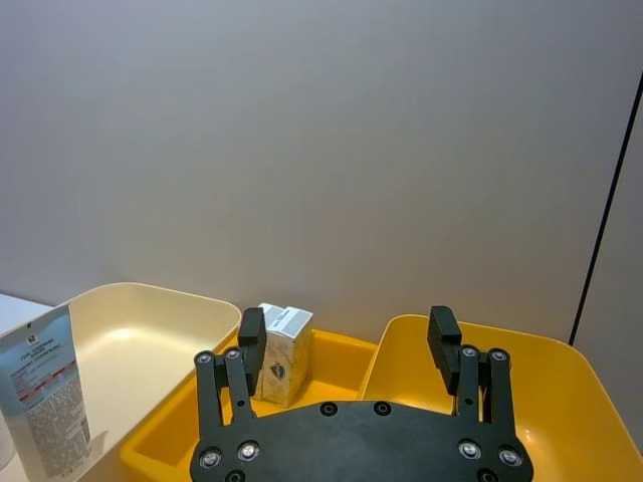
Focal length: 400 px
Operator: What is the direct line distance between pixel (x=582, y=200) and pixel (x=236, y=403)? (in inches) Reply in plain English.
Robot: The straight-line distance between pixel (x=582, y=200) and pixel (x=236, y=403) is 14.9 in.
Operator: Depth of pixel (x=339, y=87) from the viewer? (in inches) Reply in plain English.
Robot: Along the camera's viewing axis, pixel (x=339, y=87) is 16.4 in out.
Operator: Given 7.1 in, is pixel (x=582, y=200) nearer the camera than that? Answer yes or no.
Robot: no
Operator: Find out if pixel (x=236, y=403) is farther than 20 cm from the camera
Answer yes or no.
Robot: no
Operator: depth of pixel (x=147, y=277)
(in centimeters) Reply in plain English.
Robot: Measured from the camera, pixel (x=147, y=277) is 59.3 cm away.
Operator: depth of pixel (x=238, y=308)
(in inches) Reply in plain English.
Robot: Relative to the camera, pixel (x=238, y=308) sits at a depth of 21.8 in.
